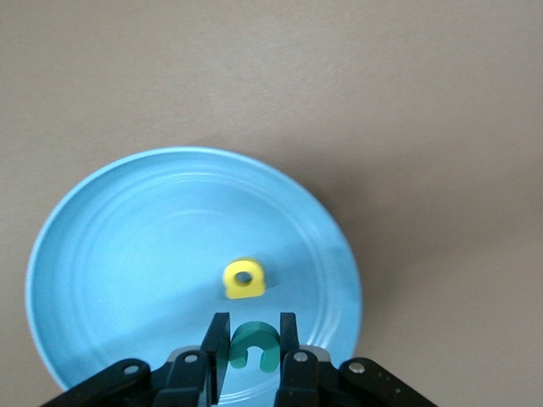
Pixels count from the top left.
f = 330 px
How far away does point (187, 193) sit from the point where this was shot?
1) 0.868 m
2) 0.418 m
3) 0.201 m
3) 0.201 m
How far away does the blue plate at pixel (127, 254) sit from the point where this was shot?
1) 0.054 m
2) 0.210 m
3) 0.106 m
2) 0.210 m
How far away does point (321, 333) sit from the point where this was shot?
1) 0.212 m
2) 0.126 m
1) 0.212 m
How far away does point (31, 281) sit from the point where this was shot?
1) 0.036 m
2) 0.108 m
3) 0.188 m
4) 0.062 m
3) 0.188 m
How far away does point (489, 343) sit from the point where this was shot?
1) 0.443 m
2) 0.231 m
2) 0.231 m
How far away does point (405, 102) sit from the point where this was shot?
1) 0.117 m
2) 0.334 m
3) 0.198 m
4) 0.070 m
3) 0.198 m
